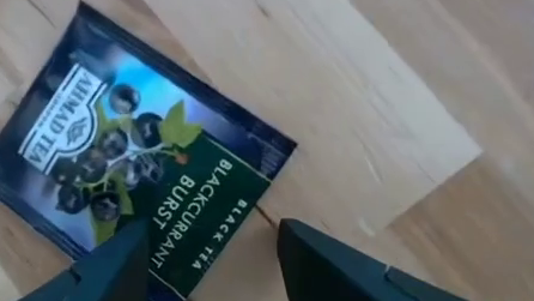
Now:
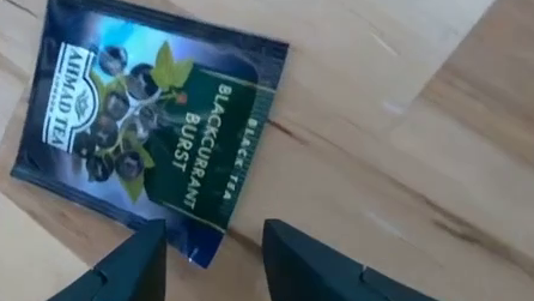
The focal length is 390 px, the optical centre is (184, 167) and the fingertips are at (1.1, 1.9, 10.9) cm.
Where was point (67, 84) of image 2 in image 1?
[67, 105]
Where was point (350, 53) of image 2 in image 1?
[344, 169]
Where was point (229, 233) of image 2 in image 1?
out of view
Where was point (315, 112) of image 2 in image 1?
[300, 211]
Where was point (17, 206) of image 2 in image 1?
out of view
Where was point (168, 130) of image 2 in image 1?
[159, 184]
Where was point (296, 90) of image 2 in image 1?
[289, 186]
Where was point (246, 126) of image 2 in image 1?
[235, 205]
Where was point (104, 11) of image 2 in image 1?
[129, 49]
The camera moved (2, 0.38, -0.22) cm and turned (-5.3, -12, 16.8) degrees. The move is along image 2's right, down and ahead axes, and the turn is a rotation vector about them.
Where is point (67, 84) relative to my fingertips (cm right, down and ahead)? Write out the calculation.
Match in image 1: (67, 105)
Lens distortion: small
With the camera's turn undone = (67, 105) rotated by (5.3, 12, -16.8) degrees = (132, 95)
Disparity in x = 132 - 67 = 65 px
Pixels from centre = 132 - 184 = -52 px
Depth = (focal length * move right - pixels from centre * move ahead) / disparity = (390 * 2 - (-52) * (-0.22)) / 65 = (780 - 11.44) / 65 = 768.56 / 65 = 11.8 cm
Right of the camera = (x - centre x) * depth / focal length = (67 - 184) * 11.8 / 390 = -3.5 cm
Down from the camera = (y - centre y) * depth / focal length = (84 - 167) * 11.8 / 390 = -2.5 cm
Offset = (right, down, depth) - fingertips = (-3.5, -2.5, 11.8) - (1.1, 1.9, 10.9) = (-4.6, -4.4, 0.9) cm
Between the fingers? no
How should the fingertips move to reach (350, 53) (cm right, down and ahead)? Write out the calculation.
Match in image 1: (344, 169)
Lens distortion: small
With the camera's turn undone = (344, 169) rotated by (5.3, 12, -16.8) degrees = (438, 66)
Disparity in x = 438 - 350 = 88 px
Pixels from centre = 438 - 184 = 254 px
Depth = (focal length * move right - pixels from centre * move ahead) / disparity = (390 * 2 - 254 * (-0.22)) / 88 = (780 - (-55.88)) / 88 = 835.88 / 88 = 9.5 cm
Right of the camera = (x - centre x) * depth / focal length = (350 - 184) * 9.5 / 390 = 4.0 cm
Down from the camera = (y - centre y) * depth / focal length = (53 - 167) * 9.5 / 390 = -2.8 cm
Offset = (right, down, depth) - fingertips = (4.0, -2.8, 9.5) - (1.1, 1.9, 10.9) = (2.9, -4.7, -1.4) cm
Between the fingers? no
